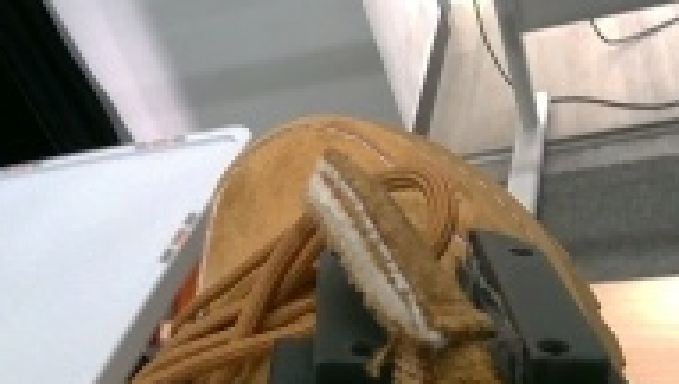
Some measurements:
Q1. Under 1 m from the camera, the spot at x=279, y=83?
[1] Yes
[2] No
A1. [2]

Q2. Depth to the spot at x=122, y=58, please.
[1] 0.89 m
[2] 1.92 m
A2. [2]

Q3. Which has the lower depth value, the spot at x=620, y=115 or the spot at x=481, y=72?
[1] the spot at x=620, y=115
[2] the spot at x=481, y=72
A3. [1]

Q4. Judging from the image, how far is the spot at x=279, y=83 from the spot at x=122, y=58?
[1] 0.14 m
[2] 0.66 m
[3] 0.39 m
[4] 0.24 m
A4. [3]

Q5. How far is the spot at x=104, y=129 from the spot at x=204, y=101?
[1] 0.40 m
[2] 0.61 m
[3] 0.26 m
A5. [3]

Q6. How much distance separates the camera from the spot at x=204, y=101?
[1] 3.68 m
[2] 1.02 m
[3] 1.94 m
[4] 6.98 m
A6. [3]

